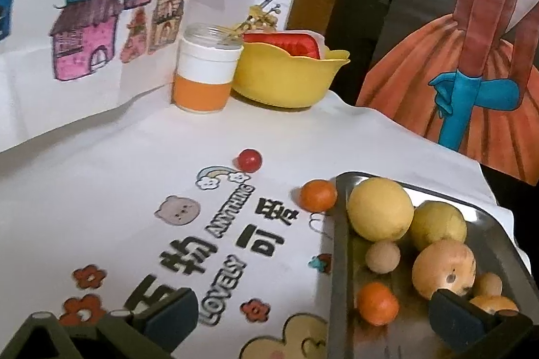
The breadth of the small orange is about 2.6cm.
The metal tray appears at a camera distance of 25.7cm.
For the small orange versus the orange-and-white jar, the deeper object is the orange-and-white jar.
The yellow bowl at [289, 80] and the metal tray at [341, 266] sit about 32.0cm from each other.
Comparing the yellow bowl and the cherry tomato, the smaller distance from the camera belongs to the cherry tomato.
